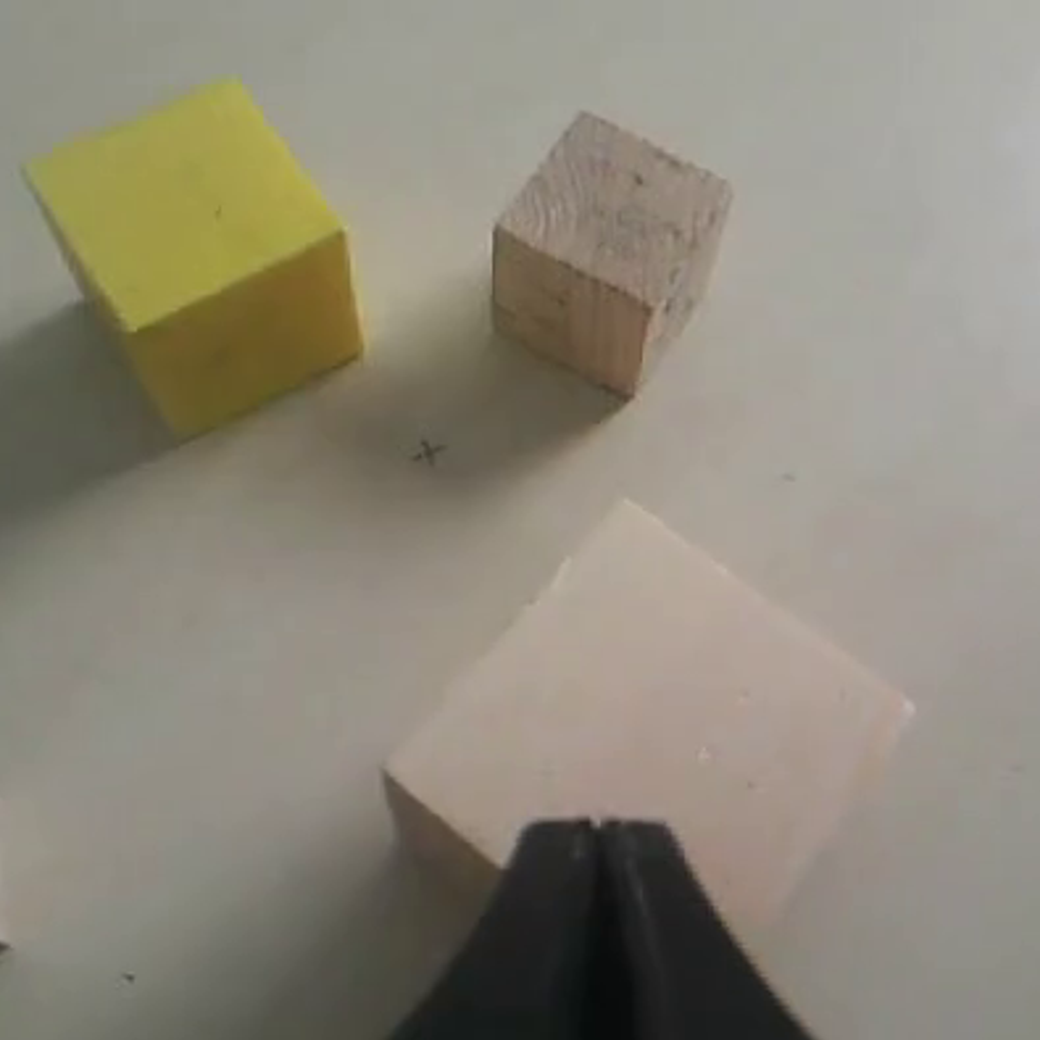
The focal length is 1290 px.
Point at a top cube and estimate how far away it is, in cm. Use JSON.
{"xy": [206, 243], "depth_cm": 32.3}
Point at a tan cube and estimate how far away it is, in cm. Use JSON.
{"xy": [609, 235], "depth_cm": 34.7}
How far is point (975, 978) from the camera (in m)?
0.328
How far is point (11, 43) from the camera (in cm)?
41.7
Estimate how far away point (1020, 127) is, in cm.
43.9
